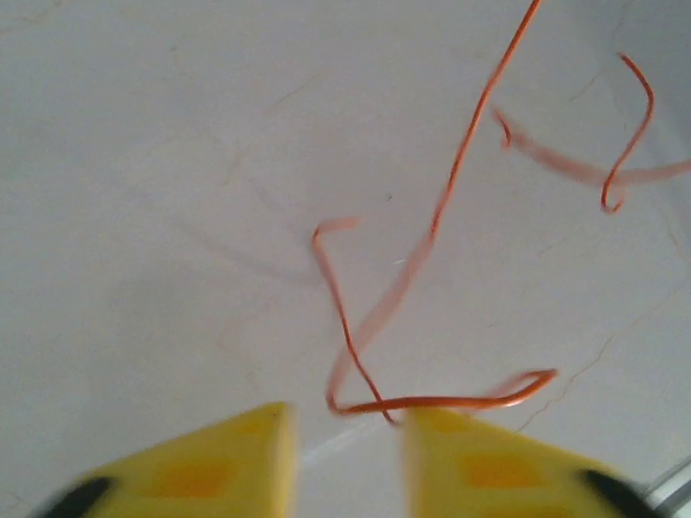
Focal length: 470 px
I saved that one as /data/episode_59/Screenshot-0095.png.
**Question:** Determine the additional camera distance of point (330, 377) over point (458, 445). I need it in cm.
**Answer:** Something like 12.8 centimetres.

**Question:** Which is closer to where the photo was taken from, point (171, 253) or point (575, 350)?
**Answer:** point (171, 253)

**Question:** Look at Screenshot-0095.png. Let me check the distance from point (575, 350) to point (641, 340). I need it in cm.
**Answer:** Somewhere around 5.0 centimetres.

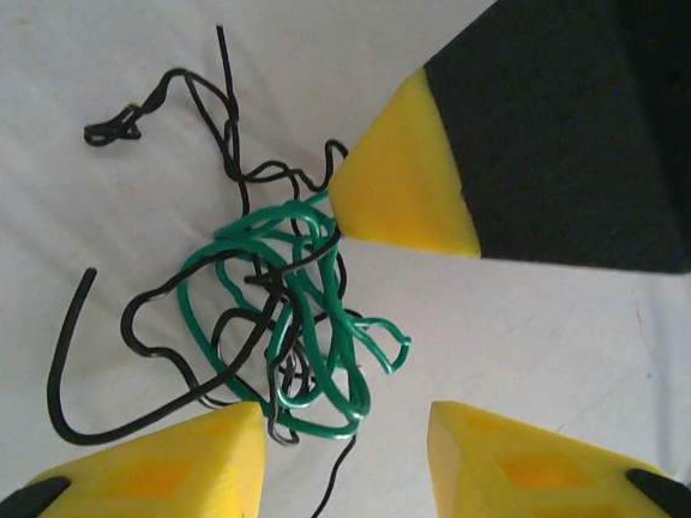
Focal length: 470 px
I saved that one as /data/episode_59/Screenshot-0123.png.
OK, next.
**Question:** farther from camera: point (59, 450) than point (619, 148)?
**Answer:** yep

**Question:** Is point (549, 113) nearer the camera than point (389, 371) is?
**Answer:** yep

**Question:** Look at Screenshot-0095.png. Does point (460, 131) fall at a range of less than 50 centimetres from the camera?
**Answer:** yep

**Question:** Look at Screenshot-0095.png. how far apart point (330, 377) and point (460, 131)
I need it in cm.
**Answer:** Roughly 13.5 centimetres in a straight line.

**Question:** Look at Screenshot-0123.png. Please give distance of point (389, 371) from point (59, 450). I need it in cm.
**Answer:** Estimated: 10.7 centimetres.

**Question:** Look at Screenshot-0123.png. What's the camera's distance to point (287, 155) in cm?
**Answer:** 15.3 centimetres or so.

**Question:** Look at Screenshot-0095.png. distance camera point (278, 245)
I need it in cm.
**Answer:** 19.7 centimetres or so.

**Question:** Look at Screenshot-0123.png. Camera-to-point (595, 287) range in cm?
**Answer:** Its depth is about 23.7 centimetres.

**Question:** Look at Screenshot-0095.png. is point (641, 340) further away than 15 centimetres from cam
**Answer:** yep

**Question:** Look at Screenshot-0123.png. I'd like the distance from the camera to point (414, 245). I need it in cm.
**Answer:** Looks like 9.3 centimetres.

